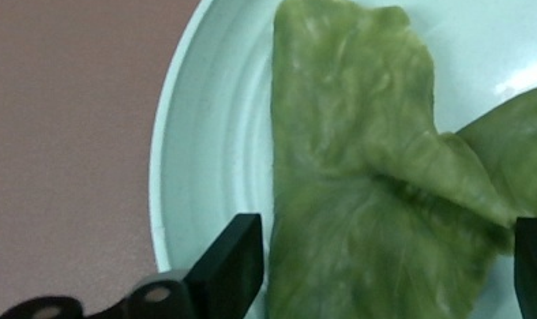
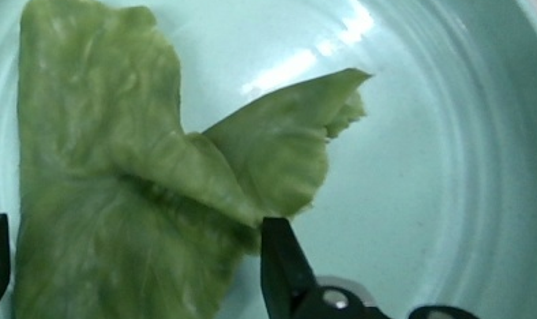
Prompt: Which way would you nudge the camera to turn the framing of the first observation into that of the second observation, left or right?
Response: right

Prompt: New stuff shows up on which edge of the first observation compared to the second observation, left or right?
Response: left

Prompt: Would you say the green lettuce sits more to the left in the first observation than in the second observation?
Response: no

